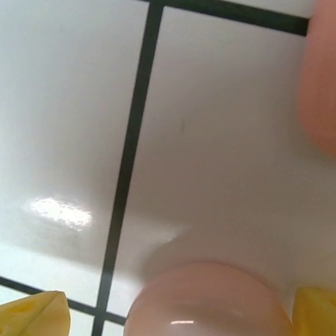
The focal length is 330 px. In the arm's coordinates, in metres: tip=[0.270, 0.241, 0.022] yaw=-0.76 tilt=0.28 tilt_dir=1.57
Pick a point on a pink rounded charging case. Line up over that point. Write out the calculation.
Pink rounded charging case: at (211, 328)
Going straight down, the gripper lands at: (179, 306)
Gap right in the picture ~ 0.009 m
Gap up in the picture ~ -0.004 m
Picture right, in the arm's axes = (cos(yaw), sin(yaw)) = (cos(-0.76), sin(-0.76)) = (0.725, -0.689)
Picture up, in the arm's axes = (-sin(yaw), cos(yaw)) = (0.689, 0.725)
Move = gap right * picture right + gap up * picture up = 0.009 * (0.725, -0.689) + (-0.004) * (0.689, 0.725) = (0.004, -0.009) m
New position = tip + move = (0.270, 0.241) + (0.004, -0.009) = (0.274, 0.232) m
Distance to move = sqrt(0.004**2 + (-0.009)**2) = 0.010 m
Already lined up (within 0.02 m)? 0.010 < 0.02, so yes
